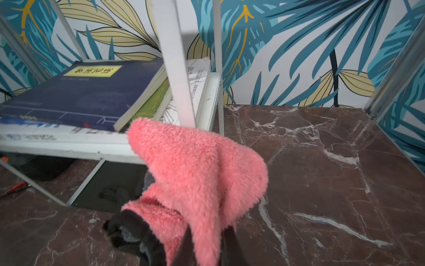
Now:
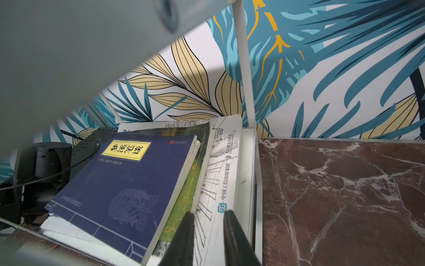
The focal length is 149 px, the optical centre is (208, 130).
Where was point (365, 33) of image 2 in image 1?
[304, 15]
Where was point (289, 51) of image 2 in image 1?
[252, 21]
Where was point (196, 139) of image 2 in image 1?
hidden
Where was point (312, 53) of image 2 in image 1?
[269, 26]
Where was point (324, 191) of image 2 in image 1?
[272, 137]
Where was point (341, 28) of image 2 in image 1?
[290, 8]
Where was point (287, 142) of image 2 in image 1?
[247, 106]
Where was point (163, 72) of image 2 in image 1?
[134, 28]
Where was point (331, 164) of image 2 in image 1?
[278, 120]
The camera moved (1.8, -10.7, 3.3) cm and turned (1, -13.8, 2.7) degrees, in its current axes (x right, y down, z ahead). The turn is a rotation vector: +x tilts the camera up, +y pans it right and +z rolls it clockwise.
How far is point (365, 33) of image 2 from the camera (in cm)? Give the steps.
Match in image 1: (304, 15)
Lens distortion: small, but non-square pixels can throw off triangulation
Depth by eye ≈ 28.0 cm
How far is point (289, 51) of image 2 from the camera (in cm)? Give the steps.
Match in image 1: (252, 21)
Lens distortion: small, but non-square pixels can throw off triangulation
Depth by eye ≈ 33.4 cm
